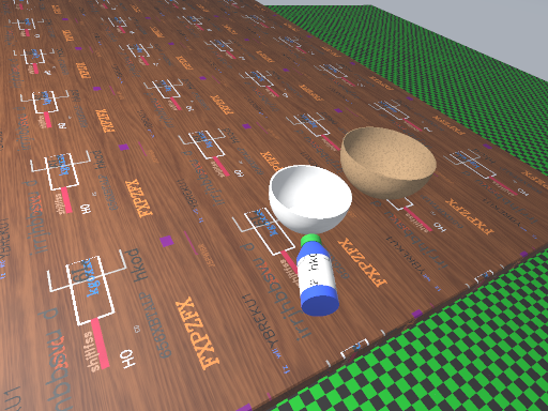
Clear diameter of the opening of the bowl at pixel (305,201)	121 mm
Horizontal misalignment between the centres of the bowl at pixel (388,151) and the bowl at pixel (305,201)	179 mm
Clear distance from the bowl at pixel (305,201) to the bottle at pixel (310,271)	8 mm
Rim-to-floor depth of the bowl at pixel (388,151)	74 mm
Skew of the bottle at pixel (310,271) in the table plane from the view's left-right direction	88 deg
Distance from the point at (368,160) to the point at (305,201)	185 mm
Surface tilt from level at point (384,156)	53 deg
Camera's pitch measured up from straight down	49 deg
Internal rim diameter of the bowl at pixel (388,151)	161 mm
